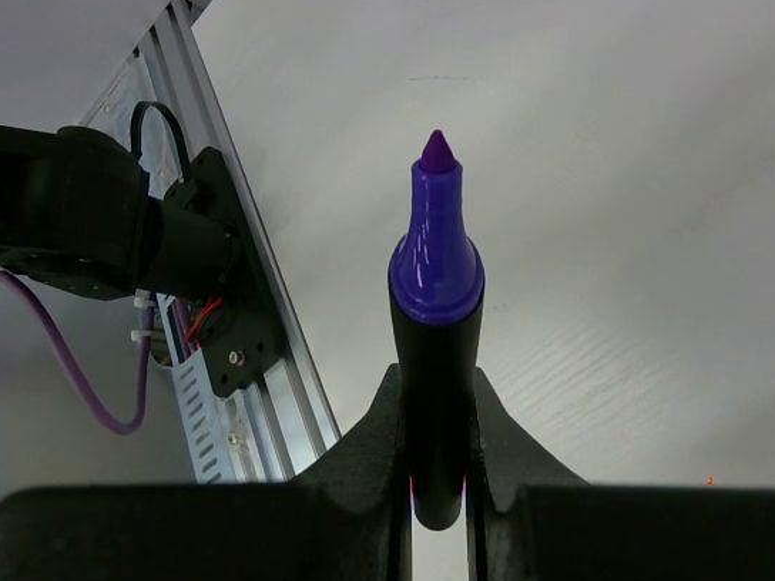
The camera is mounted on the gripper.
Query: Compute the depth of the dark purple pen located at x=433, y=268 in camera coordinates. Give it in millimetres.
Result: 87 mm.
